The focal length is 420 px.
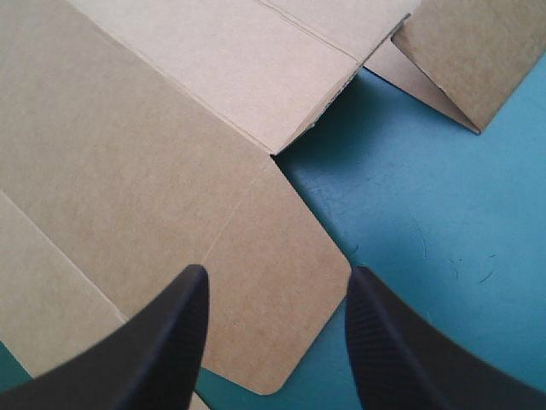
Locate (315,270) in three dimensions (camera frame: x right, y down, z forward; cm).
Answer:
(3.2, 6.3, 30.9)

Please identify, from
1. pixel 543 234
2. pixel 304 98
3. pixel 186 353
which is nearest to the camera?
pixel 186 353

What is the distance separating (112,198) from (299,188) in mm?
165

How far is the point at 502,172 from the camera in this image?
28.4cm

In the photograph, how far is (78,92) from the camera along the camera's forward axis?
38.7cm

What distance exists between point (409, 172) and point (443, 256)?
61 millimetres

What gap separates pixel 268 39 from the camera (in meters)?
0.346

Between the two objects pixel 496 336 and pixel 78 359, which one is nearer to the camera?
pixel 78 359

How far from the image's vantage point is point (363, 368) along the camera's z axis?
0.102 m

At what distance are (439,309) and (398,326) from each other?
0.222m

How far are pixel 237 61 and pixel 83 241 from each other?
8.03 inches

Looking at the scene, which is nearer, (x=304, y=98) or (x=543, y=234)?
(x=543, y=234)

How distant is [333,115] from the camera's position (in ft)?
1.055

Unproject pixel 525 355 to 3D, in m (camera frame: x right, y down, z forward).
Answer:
(0.159, 0.107, 0.266)

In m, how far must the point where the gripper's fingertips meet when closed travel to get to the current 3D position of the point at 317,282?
0.192

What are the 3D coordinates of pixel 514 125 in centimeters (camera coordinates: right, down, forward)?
(16.3, -4.0, 28.6)

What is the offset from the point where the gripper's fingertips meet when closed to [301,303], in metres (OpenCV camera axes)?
(0.020, 0.055, 0.187)

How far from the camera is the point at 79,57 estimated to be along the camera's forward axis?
0.389 metres

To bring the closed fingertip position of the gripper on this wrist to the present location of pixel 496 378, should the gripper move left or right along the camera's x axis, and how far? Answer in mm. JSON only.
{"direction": "right", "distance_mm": 35}

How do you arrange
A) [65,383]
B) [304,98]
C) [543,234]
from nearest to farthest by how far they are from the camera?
[65,383], [543,234], [304,98]

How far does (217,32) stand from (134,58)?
0.258 feet

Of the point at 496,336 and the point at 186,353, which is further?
the point at 496,336

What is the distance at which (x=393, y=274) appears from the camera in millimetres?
295

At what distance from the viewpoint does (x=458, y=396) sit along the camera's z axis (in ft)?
0.206

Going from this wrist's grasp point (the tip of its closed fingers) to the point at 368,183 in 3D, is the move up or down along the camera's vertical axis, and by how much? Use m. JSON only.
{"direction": "up", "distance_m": 0.034}

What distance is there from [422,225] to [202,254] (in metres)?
0.168

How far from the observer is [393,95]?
12.24 inches
